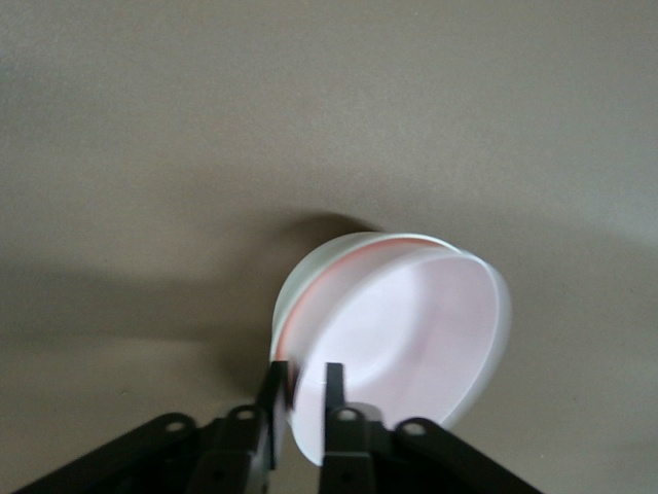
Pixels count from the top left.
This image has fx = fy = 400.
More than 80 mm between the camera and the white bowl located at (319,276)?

Yes.

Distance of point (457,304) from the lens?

212 mm.

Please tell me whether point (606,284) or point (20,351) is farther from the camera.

Point (606,284).

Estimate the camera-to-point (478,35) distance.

206 mm.

